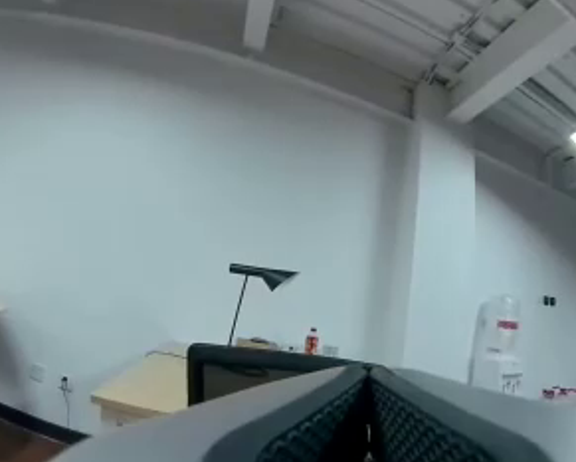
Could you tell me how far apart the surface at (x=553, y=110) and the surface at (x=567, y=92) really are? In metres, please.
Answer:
0.21
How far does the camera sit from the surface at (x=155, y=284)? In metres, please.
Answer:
1.74
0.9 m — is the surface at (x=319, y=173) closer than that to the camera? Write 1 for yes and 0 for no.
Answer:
0
